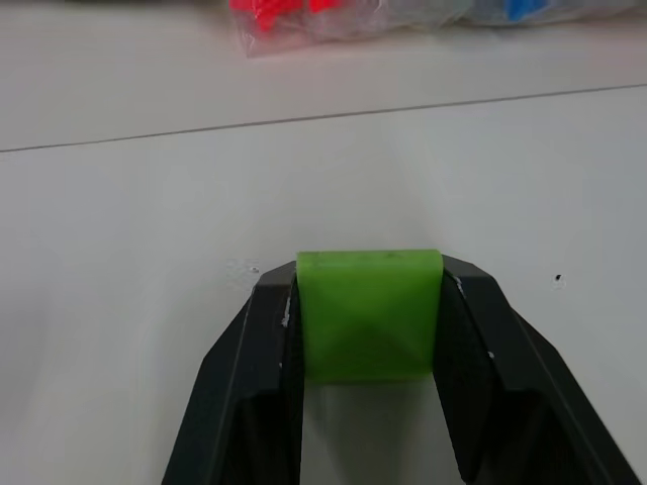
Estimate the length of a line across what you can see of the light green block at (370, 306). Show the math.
Actual size ~ 2.9 cm
Opposite edges: (369, 250), (372, 381)
Apparent size = sqrt((372 - 369)**2 + (381 - 250)**2) = 131 px
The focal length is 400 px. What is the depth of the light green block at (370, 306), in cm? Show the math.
Distance = focal length * actual size / apparent size = 400 * 2.9 / 131 = 8.9 cm
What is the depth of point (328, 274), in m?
0.08
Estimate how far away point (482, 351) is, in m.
0.06
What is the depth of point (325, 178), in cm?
14.0
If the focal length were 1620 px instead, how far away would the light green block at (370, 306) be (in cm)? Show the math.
Distance = focal length * actual size / apparent size = 1620 * 2.9 / 131 = 35.9 cm
